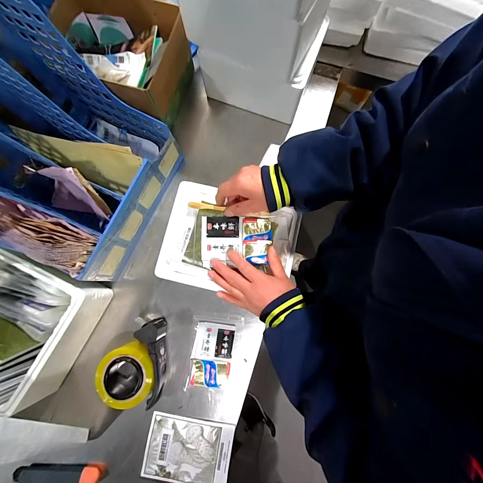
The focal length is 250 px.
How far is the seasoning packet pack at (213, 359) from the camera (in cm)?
53.3
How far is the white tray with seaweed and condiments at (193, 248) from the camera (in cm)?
43.7
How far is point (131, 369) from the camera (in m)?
0.473
